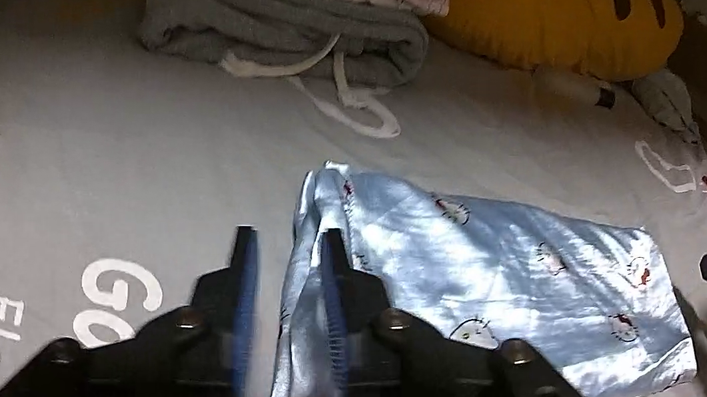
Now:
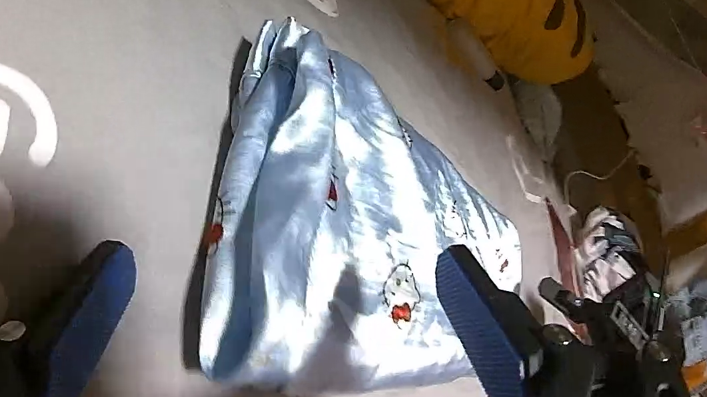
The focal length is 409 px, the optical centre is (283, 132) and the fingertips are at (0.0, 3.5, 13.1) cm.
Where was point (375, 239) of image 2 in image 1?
[426, 307]
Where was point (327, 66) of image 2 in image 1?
[341, 190]
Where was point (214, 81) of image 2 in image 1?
[280, 231]
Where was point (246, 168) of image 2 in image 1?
[295, 283]
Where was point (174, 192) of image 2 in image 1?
[252, 312]
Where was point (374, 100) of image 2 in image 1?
[405, 197]
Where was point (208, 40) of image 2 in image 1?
[271, 204]
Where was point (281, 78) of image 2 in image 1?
[315, 212]
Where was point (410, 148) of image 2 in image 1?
[463, 219]
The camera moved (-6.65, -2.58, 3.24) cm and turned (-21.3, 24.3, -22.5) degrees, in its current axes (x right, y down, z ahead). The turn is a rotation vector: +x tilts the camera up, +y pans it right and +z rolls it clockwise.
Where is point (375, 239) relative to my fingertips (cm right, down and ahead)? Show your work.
Same point in image 1: (426, 307)
Lens distortion: large, but it mostly cancels out here
Corrected for the turn = (426, 307) rotated by (21.3, -24.3, 22.5) degrees = (204, 148)
Disparity in x = 204 - 375 = -171 px
Pixels from centre = 204 - 283 = -79 px
Depth = (focal length * move right - pixels from centre * move ahead) / disparity = (409 * (-6.65) - (-79) * 3.24) / (-171) = (-2719.85 - (-255.96)) / (-171) = -2463.89 / (-171) = 14.4 cm
Right of the camera ≈ 3.4 cm
Down from the camera ≈ 4.0 cm
From the fingertips = (right, down, depth) - fingertips = (3.4, 4.0, 14.4) - (0.0, 3.5, 13.1) = (3.4, 0.5, 1.3) cm
If I closed now, would that point be between the fingertips? maybe
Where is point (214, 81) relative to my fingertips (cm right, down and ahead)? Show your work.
Same point in image 1: (280, 231)
Lens distortion: small
Corrected for the turn = (280, 231) rotated by (21.3, -24.3, 22.5) degrees = (88, 34)
Disparity in x = 88 - 214 = -126 px
Pixels from centre = 88 - 283 = -195 px
Depth = (focal length * move right - pixels from centre * move ahead) / disparity = (409 * (-6.65) - (-195) * 3.24) / (-126) = (-2719.85 - (-631.8)) / (-126) = -2088.05 / (-126) = 16.6 cm
Right of the camera = (x - centre x) * depth / focal length = (214 - 283) * 16.6 / 409 = -2.8 cm
Down from the camera = (y - centre y) * depth / focal length = (81 - 132) * 16.6 / 409 = -2.1 cm
From the fingertips = (right, down, depth) - fingertips = (-2.8, -2.1, 16.6) - (0.0, 3.5, 13.1) = (-2.8, -5.6, 3.5) cm
If I closed now, would that point be between the fingertips? no
